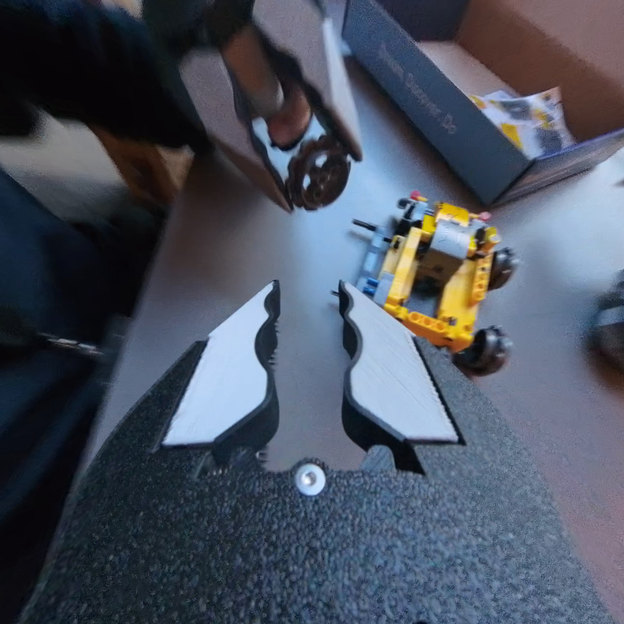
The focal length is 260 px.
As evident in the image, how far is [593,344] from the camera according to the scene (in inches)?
9.11

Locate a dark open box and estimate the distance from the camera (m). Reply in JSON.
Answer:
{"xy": [439, 101], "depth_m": 0.278}

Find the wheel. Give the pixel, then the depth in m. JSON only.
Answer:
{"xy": [317, 175], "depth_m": 0.141}

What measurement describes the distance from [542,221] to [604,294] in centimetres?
9.4

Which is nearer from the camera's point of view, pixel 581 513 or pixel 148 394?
pixel 148 394

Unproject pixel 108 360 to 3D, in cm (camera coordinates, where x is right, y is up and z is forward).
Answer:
(-16.2, -3.9, 20.8)

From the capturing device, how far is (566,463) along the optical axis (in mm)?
187

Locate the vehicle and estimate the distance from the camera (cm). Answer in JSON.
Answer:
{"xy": [435, 273], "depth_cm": 19.1}

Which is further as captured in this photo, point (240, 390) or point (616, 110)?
point (616, 110)

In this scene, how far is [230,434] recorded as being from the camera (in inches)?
2.50

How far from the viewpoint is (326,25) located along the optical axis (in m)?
0.124

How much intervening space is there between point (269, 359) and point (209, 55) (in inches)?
7.10

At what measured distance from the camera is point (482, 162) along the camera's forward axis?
26.7 centimetres

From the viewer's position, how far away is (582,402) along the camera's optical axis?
0.683 ft

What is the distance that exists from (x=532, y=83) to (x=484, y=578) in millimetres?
575

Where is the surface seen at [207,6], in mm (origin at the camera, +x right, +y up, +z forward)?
(-55, 159, 137)

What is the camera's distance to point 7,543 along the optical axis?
180 millimetres

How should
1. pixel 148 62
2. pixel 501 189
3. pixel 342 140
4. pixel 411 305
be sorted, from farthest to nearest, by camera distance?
pixel 501 189, pixel 148 62, pixel 411 305, pixel 342 140

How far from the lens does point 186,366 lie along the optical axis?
0.083m

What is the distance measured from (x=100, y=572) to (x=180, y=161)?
1256 mm
